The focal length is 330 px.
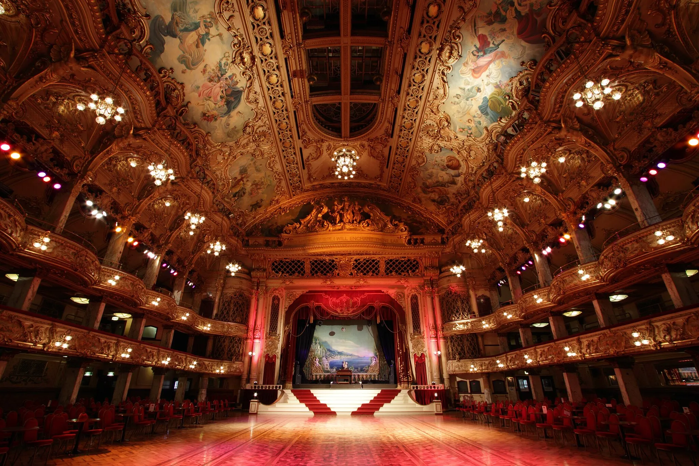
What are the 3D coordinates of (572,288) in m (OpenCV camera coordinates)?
(8.22, 2.06, 12.02)

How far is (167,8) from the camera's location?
1016 centimetres

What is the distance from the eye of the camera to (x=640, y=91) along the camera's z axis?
393 inches

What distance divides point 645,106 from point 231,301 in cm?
2089

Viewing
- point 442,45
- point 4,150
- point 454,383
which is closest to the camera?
point 4,150

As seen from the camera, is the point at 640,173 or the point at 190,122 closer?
the point at 640,173

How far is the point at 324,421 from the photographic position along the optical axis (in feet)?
43.7

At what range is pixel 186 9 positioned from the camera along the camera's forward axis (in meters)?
10.4

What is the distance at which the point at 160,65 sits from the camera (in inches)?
447

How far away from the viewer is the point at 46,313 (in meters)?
15.2

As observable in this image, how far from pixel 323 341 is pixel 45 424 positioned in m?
18.4

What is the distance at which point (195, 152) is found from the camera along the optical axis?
1442 cm

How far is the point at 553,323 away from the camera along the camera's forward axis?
14.3m

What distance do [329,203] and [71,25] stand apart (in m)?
15.4

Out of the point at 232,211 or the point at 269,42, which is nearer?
the point at 269,42

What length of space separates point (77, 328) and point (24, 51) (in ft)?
26.1

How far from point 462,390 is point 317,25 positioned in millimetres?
19536

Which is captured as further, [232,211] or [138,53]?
[232,211]

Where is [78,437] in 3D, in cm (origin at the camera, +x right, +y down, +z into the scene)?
(-591, 445, 712)

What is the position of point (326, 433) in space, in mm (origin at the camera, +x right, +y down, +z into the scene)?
(-720, 6184, 10055)

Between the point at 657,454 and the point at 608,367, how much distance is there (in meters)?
12.1

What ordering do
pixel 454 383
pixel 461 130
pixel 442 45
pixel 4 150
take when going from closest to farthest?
pixel 4 150 → pixel 442 45 → pixel 461 130 → pixel 454 383

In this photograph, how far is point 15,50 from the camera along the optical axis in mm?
8555
